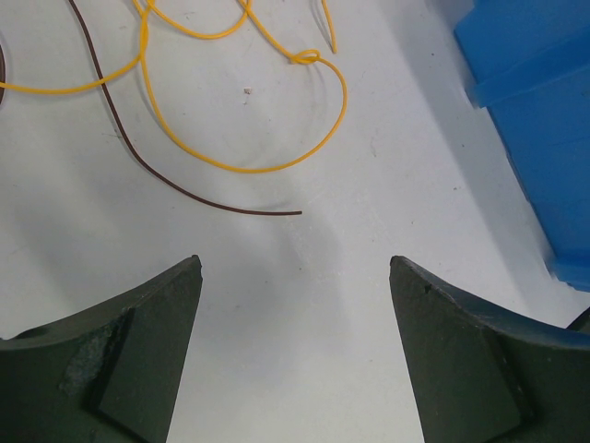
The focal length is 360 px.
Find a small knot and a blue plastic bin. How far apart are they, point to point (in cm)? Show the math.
Small knot: pixel (310, 55), depth: about 20.6 cm
Blue plastic bin: pixel (525, 48), depth: about 19.8 cm
Difference in the image plane: about 12.0 cm
Depth difference = 20.6 - 19.8 = 0.8 cm
Distance = sqrt(difference in the image plane^2 + depth difference^2) = sqrt(12.0^2 + 0.8^2) = 12.0 cm
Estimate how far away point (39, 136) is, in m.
0.165
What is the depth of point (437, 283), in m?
0.112
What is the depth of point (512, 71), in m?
0.206
